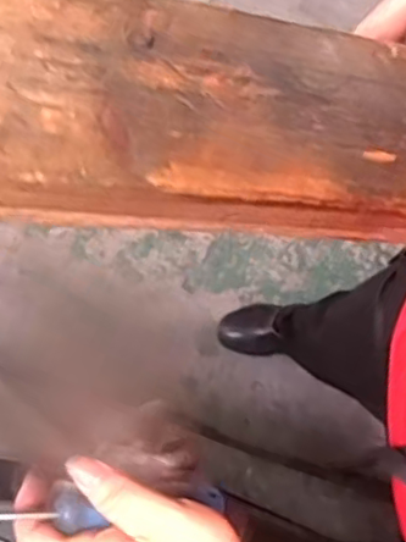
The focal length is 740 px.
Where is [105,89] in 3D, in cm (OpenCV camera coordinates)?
(-3.9, -7.1, 30.6)

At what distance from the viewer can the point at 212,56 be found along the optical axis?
0.336 meters

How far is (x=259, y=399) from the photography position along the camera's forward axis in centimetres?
153.0

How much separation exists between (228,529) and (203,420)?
3.847 ft

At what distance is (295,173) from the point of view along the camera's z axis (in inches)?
13.17

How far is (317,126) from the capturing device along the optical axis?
0.348 meters

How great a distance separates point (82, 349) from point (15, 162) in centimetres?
127.4

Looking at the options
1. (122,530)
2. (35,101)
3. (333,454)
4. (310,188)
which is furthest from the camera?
(333,454)

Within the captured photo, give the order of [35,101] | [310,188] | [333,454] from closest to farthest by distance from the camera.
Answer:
[35,101], [310,188], [333,454]

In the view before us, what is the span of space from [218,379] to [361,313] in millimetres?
750

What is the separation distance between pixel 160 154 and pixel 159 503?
179mm

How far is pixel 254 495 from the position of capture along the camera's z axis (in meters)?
1.464

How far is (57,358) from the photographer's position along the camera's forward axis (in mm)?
1517

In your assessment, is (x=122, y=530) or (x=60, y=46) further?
(x=122, y=530)

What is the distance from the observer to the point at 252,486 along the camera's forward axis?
1473 mm

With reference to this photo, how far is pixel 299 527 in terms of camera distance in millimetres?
1393

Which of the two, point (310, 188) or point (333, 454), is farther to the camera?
point (333, 454)

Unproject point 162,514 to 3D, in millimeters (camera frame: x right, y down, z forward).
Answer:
(-21, 125, 369)

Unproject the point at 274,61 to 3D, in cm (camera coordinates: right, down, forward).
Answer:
(3.3, -9.4, 35.0)

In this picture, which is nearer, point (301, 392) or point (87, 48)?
point (87, 48)

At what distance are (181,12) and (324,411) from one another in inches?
48.52

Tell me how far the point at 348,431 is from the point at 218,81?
4.000 ft

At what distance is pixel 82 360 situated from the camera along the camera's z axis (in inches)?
60.15
